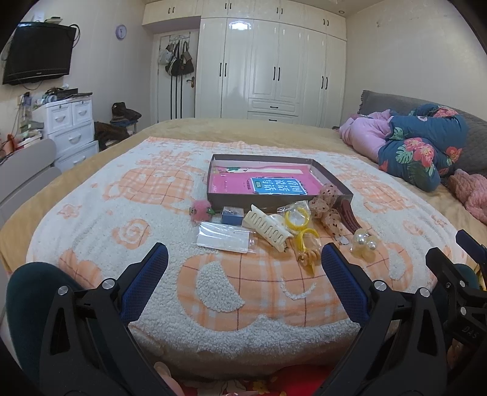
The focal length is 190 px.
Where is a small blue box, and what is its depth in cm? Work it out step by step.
Pixel: (232, 215)
Endpoints: (221, 214), (243, 217)
Span in the image = √((243 - 221)² + (217 - 214)²) = 22 px
Real span ≈ 3.2 cm
Distance = focal length · real span / span in the image = 190 · 3.2 / 22 = 27.6 cm
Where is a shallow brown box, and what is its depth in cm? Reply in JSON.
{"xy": [335, 180], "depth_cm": 42.2}
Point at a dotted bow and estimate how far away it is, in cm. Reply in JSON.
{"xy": [327, 204], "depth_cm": 31.0}
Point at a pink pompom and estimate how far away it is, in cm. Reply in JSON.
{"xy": [201, 211], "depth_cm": 27.8}
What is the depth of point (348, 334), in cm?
14.3
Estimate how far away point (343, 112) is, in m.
2.587
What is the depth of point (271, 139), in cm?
92.9
